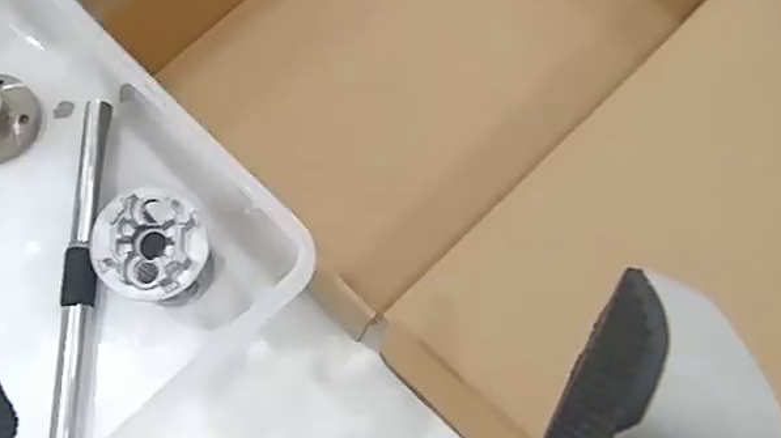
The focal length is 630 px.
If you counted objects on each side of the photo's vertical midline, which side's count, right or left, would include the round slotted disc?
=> left
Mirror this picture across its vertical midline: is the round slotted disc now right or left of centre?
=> right
